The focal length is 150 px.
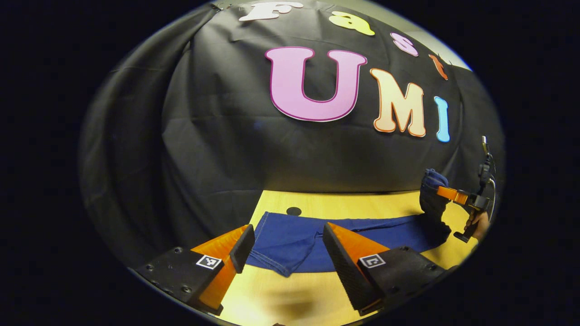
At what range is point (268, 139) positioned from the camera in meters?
0.494

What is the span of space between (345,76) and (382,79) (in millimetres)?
177

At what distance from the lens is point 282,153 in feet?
1.713

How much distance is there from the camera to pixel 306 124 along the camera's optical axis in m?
0.464

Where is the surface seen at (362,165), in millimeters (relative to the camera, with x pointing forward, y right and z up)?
(534, 292, 3)

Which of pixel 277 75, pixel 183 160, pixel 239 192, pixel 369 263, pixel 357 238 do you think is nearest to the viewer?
pixel 369 263

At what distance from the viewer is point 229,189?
0.592m

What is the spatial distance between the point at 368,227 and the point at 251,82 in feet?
2.213

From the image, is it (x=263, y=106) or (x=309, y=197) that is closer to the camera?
(x=263, y=106)

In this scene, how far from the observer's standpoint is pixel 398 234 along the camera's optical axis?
0.341 metres

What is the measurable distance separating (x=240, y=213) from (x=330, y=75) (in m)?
0.778

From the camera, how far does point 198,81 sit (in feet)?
1.154

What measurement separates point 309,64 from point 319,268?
0.668m

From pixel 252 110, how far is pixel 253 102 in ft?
0.099

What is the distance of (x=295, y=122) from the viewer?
45.9cm

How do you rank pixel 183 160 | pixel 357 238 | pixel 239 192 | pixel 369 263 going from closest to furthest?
pixel 369 263, pixel 357 238, pixel 183 160, pixel 239 192

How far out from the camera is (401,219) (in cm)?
41.6

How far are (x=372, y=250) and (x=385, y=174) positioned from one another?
605 millimetres

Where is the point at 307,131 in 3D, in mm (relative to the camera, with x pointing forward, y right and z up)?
(476, 60, 133)

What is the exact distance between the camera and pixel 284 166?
55.4 centimetres

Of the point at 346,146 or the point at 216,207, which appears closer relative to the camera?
the point at 346,146

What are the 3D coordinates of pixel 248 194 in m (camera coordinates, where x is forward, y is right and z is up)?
(0.620, -0.187, -0.144)

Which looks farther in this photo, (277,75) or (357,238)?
(277,75)
